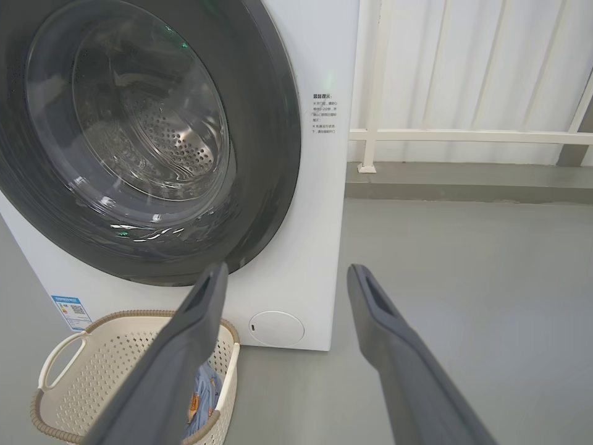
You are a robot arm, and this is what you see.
depth reading for the basket seen at (x=118, y=346)	54.5 cm
the white railing seen at (x=500, y=136) compared to the clothes seen at (x=204, y=395), nearer	the clothes
the door seen at (x=278, y=154) depth from viewpoint	35.0 cm
distance from camera to the spot at (x=71, y=423)	44.5 cm
the spot at (x=297, y=92) distance from lens	32.9 cm
